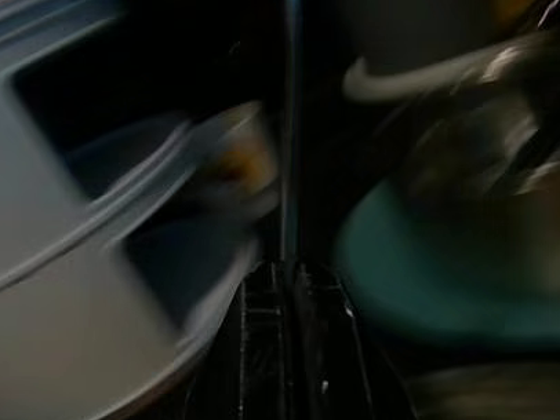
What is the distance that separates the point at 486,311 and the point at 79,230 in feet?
0.68

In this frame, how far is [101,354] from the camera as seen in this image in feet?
1.02

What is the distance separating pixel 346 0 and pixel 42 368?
356mm

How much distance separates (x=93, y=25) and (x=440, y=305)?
0.24m

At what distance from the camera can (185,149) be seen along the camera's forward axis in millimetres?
354

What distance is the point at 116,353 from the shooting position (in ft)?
1.02

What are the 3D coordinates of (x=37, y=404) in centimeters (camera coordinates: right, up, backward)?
(-14.2, -11.4, -31.7)

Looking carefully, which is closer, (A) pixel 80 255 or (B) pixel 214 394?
(B) pixel 214 394

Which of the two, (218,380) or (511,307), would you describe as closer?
(218,380)

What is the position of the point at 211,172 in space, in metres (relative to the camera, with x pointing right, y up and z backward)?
(-0.057, 0.031, -0.466)

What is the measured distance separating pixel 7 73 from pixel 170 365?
184mm

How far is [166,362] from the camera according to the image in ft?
1.06

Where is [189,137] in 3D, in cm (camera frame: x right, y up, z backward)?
(-6.0, 4.9, -36.9)

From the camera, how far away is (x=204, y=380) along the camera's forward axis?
0.08 meters

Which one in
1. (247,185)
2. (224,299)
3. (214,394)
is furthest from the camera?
(247,185)

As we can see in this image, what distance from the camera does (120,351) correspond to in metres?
0.31

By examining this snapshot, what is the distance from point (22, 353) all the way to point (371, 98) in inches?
13.68

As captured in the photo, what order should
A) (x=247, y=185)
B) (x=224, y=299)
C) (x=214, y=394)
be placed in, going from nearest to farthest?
(x=214, y=394), (x=224, y=299), (x=247, y=185)

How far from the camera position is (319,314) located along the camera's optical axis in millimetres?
83

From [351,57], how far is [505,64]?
0.23m

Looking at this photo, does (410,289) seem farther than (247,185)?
No

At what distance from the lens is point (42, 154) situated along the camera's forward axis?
0.28 m

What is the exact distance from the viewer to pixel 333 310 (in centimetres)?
8.4
